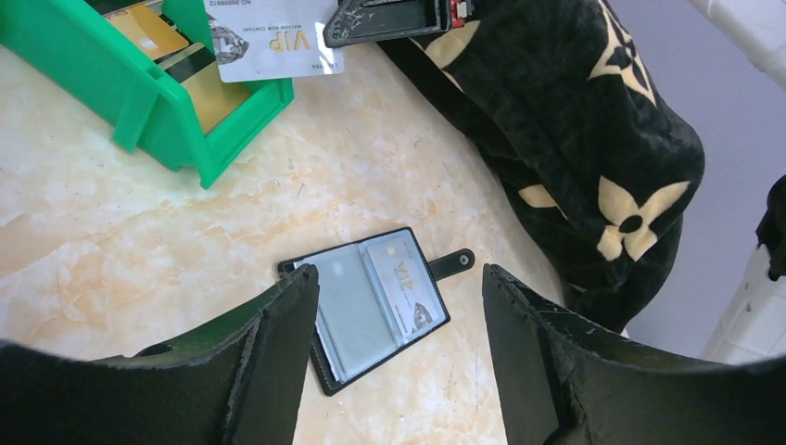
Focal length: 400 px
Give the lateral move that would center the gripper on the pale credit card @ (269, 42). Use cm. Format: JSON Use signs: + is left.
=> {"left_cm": 8.9}
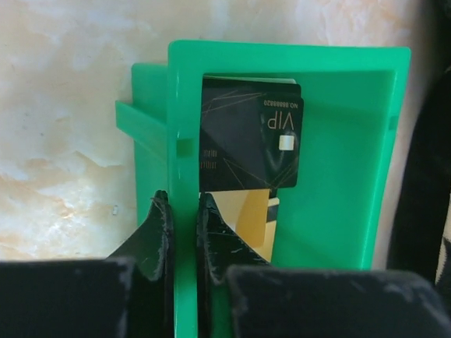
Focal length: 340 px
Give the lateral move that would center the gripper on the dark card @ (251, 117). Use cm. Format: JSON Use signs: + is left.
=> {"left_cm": -3.1}
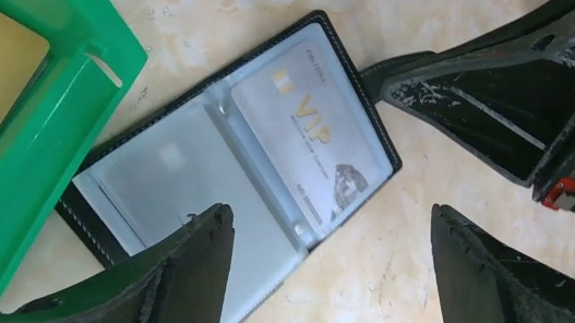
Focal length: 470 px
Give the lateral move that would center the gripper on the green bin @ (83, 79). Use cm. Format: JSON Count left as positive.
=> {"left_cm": 8.0}
